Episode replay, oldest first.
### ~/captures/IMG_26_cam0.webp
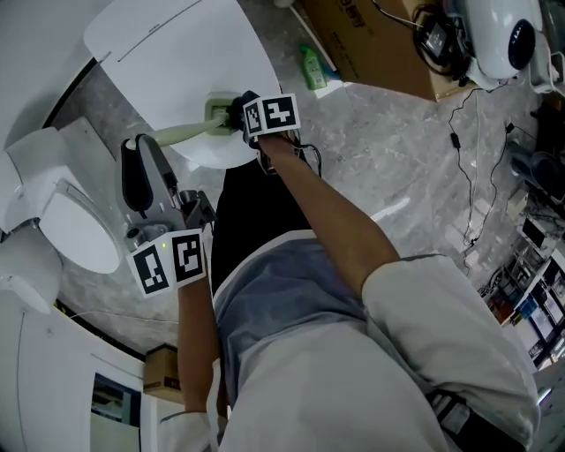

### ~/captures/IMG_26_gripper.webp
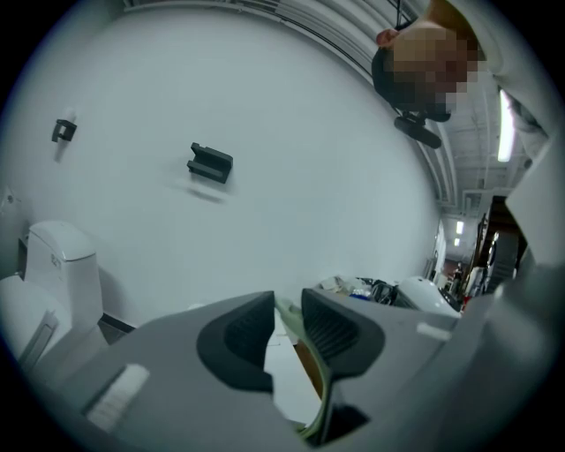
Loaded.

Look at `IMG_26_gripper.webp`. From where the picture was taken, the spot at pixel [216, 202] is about 21.7 in away.
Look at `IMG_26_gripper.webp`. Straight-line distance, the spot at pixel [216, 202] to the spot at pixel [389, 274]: 62.4 in.
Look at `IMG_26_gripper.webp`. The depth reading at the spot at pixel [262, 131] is 22.5 in.
